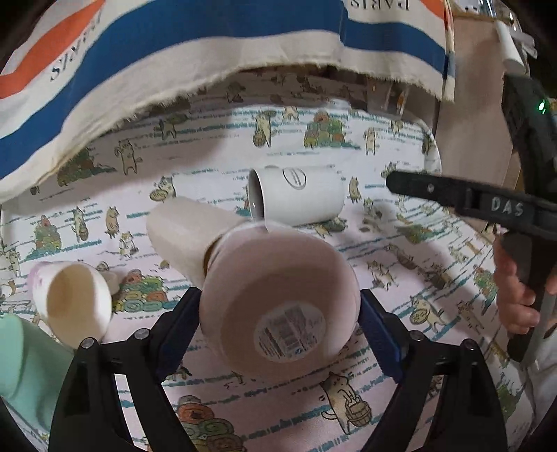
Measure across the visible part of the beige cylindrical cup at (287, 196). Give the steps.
Actual size ≈ 13.2 cm
Edge pixels: (248, 196), (344, 196)
Apparent size = 344 − 248 = 96 px
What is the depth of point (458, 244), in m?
0.27
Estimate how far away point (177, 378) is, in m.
0.12
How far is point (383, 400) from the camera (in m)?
0.11
